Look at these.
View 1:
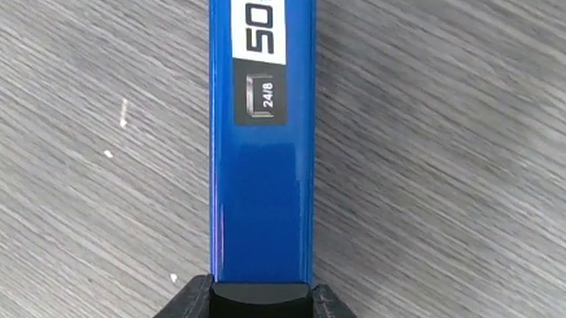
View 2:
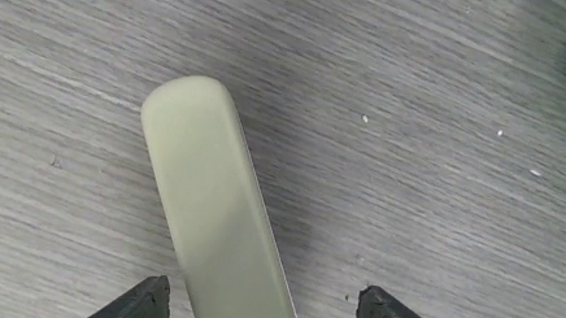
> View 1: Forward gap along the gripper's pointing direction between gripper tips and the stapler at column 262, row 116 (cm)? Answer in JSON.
{"result_cm": 2.0}
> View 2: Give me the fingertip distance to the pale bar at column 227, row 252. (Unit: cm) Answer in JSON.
{"result_cm": 1.6}
